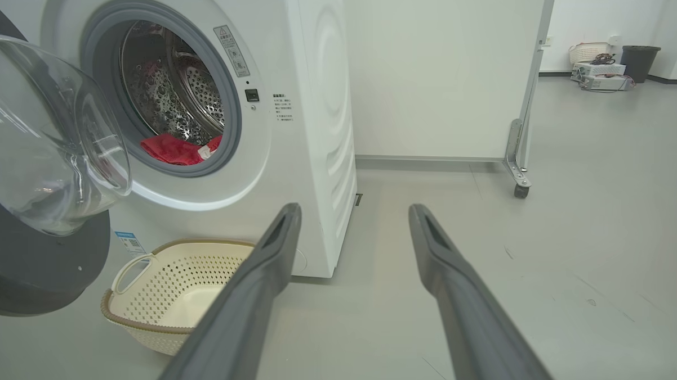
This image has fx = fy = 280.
Q: Does the camera see the point at 383,15 from a shorter distance than the point at 235,45?
A: no
Q: how far away is the point at 644,339 from the camera in this shot
(Unit: inches)
A: approx. 19.1 inches
Q: Which of these is closer to the viewer: the point at 197,82 or the point at 564,166?
A: the point at 197,82
Q: How far from the camera would you say the point at 432,90 is, in inches?
A: approx. 37.7 inches
Q: Find the depth of the point at 123,280. (Unit: inches)
A: approx. 21.3 inches
